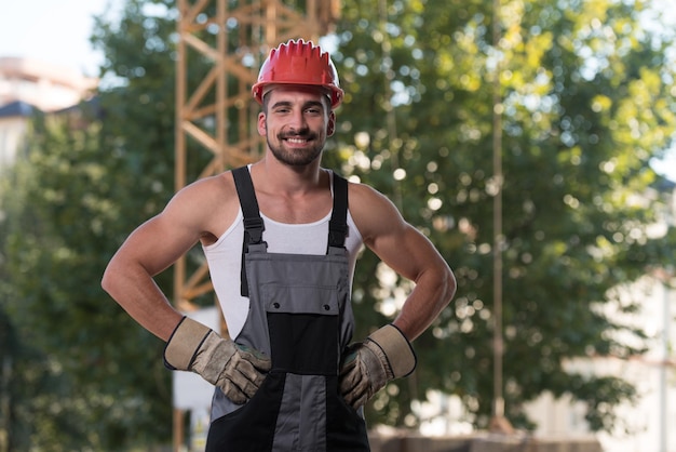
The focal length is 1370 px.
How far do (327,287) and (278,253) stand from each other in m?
0.14

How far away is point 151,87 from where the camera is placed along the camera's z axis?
21438mm

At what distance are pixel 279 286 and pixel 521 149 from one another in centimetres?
1868

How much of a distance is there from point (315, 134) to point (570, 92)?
19.8 metres

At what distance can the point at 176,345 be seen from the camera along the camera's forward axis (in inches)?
125

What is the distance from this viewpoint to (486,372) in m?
21.5

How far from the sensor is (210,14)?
21.9 m

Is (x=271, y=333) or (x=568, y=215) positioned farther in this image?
(x=568, y=215)

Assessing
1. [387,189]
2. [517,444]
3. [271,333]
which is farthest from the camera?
[387,189]

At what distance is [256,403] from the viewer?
310cm

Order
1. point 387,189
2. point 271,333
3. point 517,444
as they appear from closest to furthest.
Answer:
1. point 271,333
2. point 517,444
3. point 387,189

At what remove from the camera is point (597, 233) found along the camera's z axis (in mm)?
21297

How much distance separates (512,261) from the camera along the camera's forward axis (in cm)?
2106

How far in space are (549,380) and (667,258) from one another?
2.67 meters

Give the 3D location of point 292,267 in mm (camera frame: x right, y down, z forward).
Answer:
(-104, 94, 3107)

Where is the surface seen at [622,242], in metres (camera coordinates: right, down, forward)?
(4.51, 0.27, 21.70)

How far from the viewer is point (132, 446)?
22812 millimetres

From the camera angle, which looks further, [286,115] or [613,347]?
[613,347]

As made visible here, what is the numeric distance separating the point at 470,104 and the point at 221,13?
27.0 feet

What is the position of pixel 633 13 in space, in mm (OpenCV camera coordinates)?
(5086, -3654, 23594)

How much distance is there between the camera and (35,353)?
38.6m

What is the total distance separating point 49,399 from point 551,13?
2089 cm

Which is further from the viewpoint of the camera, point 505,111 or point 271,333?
point 505,111
